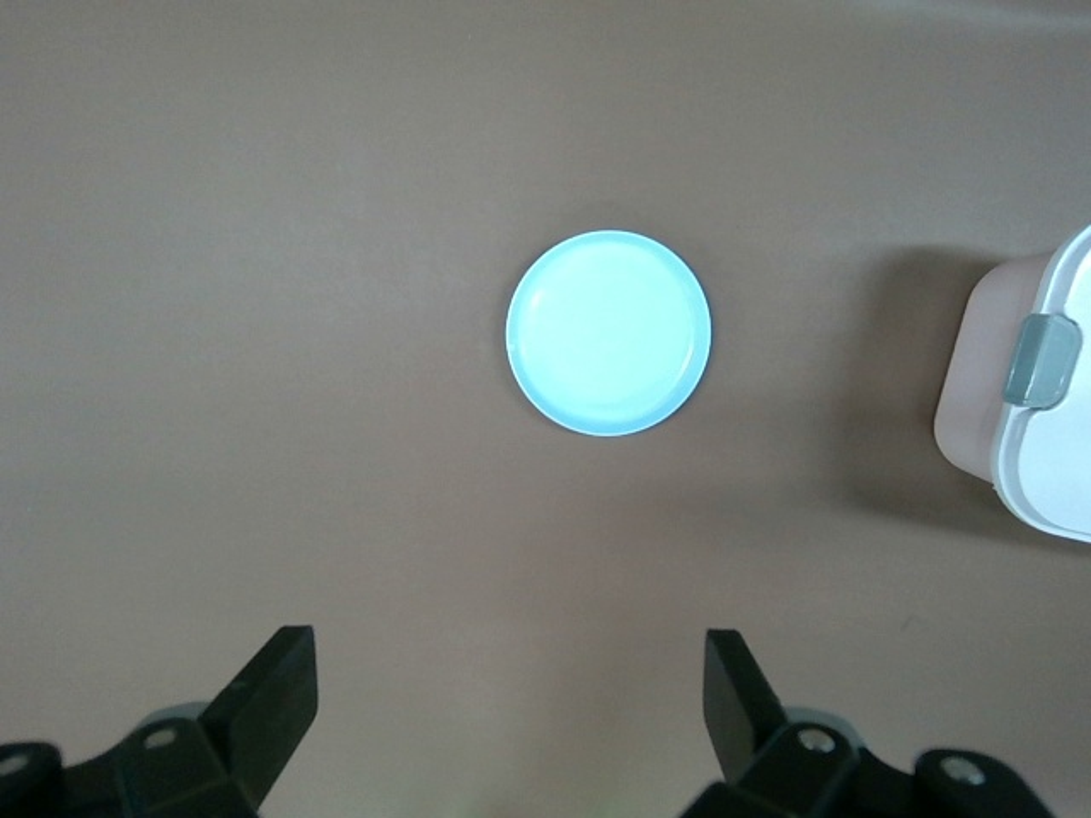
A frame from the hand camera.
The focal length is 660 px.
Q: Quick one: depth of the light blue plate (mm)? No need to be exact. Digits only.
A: 612
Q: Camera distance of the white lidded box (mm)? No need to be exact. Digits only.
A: 465
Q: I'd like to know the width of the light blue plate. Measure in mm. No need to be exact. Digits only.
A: 188
